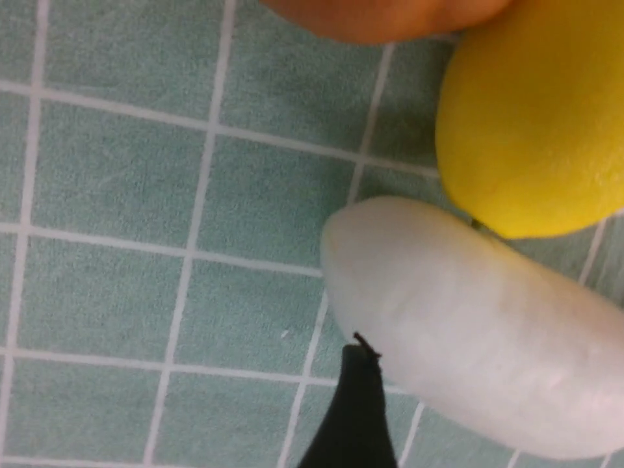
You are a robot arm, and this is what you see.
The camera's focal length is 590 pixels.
**What is the distance between the white radish at (455, 312) and the spot at (283, 371), measured point to point, in inches?**
3.0

**What's the camera's distance to the spot at (408, 436), in inches?**
3.2

**Which sits further from the lens, the spot at (522, 410) or the spot at (452, 19)?**
spot at (522, 410)

**What's the range from the camera to the white radish at (455, 312), in inches?**
6.2

**How far is the spot at (72, 184) away from the yellow lemon at (567, 123), in inches?**
5.4

